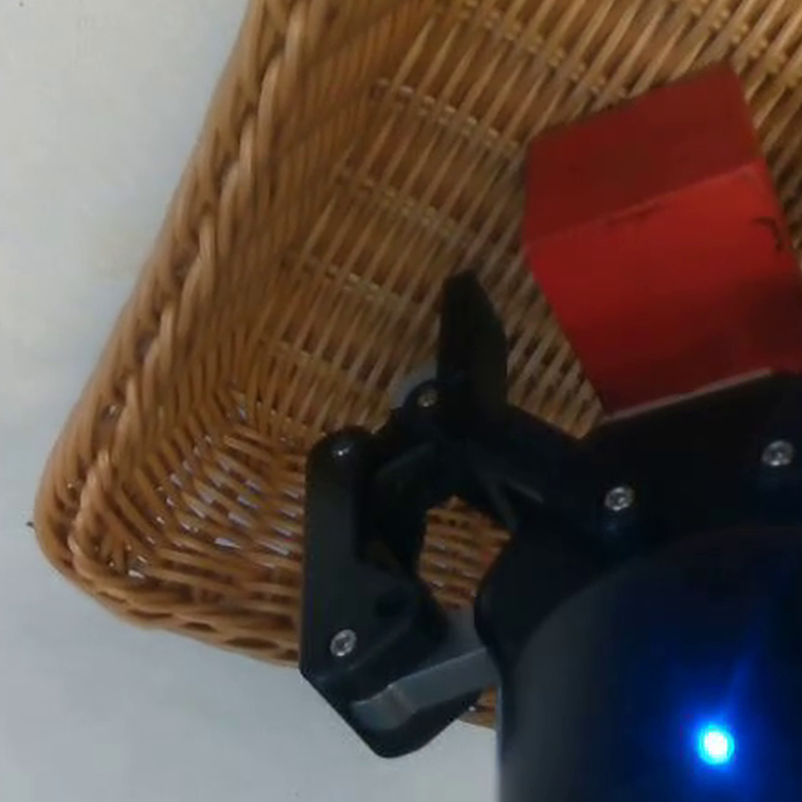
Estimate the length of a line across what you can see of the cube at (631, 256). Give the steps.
True span ≈ 4.8 cm
Edge pixels: (541, 287), (780, 207)
Span in pixels = √((780 − 541)² + (287 − 207)²) = 252 px
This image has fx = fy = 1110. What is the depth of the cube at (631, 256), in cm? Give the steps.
Depth = focal length × true span ÷ span in pixels = 1110 × 4.8 ÷ 252 = 21.1 cm
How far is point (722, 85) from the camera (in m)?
0.236
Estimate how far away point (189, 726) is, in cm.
43.1
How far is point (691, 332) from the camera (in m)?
0.224
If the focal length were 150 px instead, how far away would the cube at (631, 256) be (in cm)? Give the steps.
Depth = focal length × true span ÷ span in pixels = 150 × 4.8 ÷ 252 = 2.9 cm
